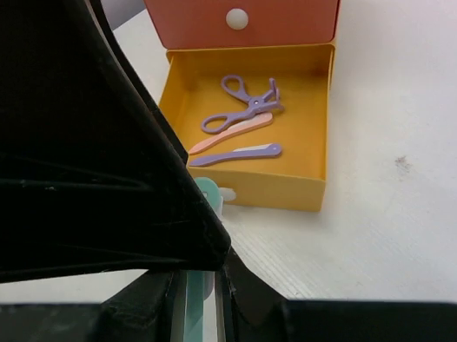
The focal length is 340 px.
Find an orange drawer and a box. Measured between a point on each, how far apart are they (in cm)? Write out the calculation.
Orange drawer: pixel (188, 19), depth ≈ 34.6 cm
Box: pixel (287, 181), depth ≈ 29.5 cm
Difference in the image plane ≈ 18.9 cm
Depth difference = 34.6 - 29.5 = 5.1 cm
Total distance = sqrt(difference in the image plane^2 + depth difference^2) = sqrt(18.9^2 + 5.1^2) = 19.6 cm
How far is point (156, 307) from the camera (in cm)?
7.5
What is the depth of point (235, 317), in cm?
6.9
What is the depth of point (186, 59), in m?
0.403
